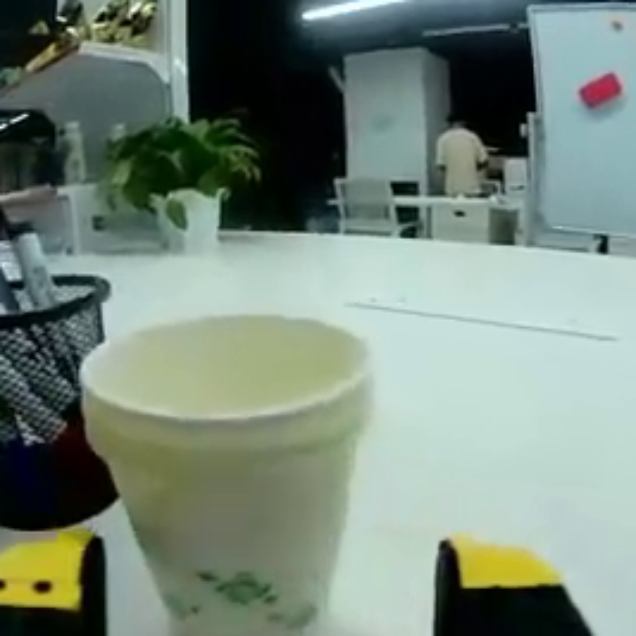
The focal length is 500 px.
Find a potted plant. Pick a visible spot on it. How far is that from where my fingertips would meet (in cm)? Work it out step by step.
Where the fingertips would meet: at (311, 507), depth ≈ 12.8 cm
Potted plant: at (177, 170), depth ≈ 99.9 cm
Ahead = object depth - fingertip depth = 99.9 - 12.8 = 87.1 cm
Right of the fingertips ≈ -20.1 cm
Down from the fingertips ≈ -32.9 cm
Straight-line distance = sqrt(ahead^2 + right^2 + down^2) = sqrt(87.1^2 + (-20.1)^2 + (-32.9)^2) = 95.3 cm
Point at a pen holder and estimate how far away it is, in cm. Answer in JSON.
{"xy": [13, 363], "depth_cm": 17.3}
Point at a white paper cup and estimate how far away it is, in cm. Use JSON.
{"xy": [225, 422], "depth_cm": 9.2}
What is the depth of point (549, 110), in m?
1.060
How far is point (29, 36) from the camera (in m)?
1.028
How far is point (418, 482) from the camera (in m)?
0.221
